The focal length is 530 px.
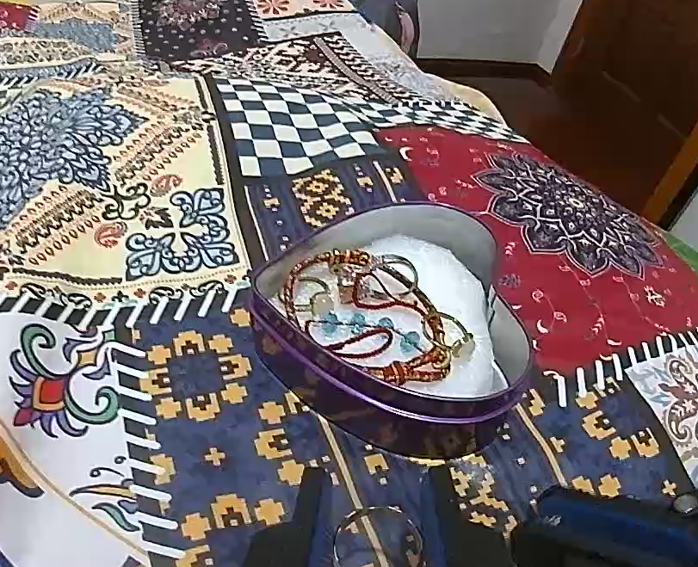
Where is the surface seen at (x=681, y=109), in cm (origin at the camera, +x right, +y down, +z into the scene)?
(108.6, -62.1, 145.1)

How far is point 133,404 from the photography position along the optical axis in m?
0.17

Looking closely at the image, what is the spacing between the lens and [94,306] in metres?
0.20

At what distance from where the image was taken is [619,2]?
5.146 feet

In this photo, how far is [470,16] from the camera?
5.566 feet

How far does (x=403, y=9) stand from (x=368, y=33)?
829 mm

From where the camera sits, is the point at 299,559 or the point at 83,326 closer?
the point at 299,559

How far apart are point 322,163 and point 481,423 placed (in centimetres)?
17.3

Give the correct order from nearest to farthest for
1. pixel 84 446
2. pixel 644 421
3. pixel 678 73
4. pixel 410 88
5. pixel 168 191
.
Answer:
pixel 84 446
pixel 644 421
pixel 168 191
pixel 410 88
pixel 678 73

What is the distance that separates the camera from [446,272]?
0.677 ft

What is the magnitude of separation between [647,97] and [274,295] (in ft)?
6.16

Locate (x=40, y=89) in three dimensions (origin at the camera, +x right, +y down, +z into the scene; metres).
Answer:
(-0.203, -0.134, 0.291)

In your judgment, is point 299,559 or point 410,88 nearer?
point 299,559

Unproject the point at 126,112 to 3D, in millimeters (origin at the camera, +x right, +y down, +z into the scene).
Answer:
(-127, -101, 275)

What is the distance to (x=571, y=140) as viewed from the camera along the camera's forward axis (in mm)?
1752

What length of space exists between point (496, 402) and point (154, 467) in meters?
0.11

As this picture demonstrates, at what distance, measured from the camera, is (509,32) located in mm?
1828

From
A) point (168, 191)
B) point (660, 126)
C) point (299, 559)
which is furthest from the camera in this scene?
point (660, 126)

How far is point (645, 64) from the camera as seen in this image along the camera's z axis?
1.54m

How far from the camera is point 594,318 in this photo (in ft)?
0.72

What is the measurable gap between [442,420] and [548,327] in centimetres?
8.7

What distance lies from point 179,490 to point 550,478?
12.7cm

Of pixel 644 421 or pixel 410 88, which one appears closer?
pixel 644 421
